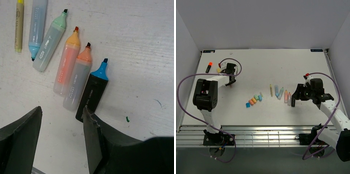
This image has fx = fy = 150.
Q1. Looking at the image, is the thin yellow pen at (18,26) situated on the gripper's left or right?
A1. Left

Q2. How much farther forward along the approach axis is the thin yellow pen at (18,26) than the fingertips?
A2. Around 0.169 metres

